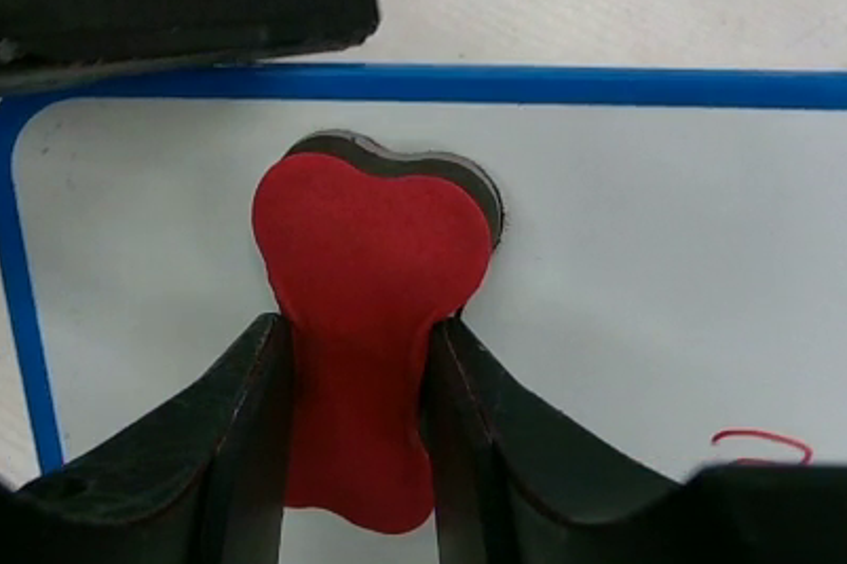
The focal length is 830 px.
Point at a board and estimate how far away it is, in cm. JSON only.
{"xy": [753, 267], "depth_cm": 14.3}
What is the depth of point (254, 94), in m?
0.137
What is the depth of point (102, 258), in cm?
14.8
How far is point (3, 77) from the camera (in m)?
0.096
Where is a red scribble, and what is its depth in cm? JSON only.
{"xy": [733, 431], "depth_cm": 15.7}
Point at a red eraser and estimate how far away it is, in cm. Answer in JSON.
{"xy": [377, 239], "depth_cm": 13.1}
